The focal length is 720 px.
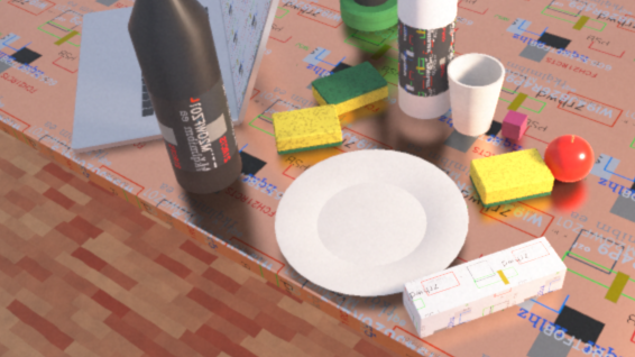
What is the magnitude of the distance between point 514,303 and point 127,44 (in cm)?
74.2

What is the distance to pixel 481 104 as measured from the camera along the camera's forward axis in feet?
3.057

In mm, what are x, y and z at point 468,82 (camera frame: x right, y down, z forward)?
(207, -132, 983)

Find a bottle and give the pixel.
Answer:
(183,78)

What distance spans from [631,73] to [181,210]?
67.5cm

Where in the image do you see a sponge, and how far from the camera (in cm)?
[350,88], 103.1 cm

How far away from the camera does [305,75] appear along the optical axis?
110.4 centimetres

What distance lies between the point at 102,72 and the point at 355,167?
447mm

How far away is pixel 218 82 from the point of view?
2.814 ft

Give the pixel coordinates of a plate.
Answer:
(370, 221)

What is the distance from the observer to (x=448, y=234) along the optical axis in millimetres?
848

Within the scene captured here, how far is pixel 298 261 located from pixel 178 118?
0.711 ft

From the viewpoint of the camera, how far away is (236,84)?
1.058 m

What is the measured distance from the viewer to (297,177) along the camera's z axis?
93.1cm

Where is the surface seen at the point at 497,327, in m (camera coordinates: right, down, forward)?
(0.193, 0.160, 0.767)

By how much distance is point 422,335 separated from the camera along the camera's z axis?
2.504ft

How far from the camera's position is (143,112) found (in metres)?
1.053
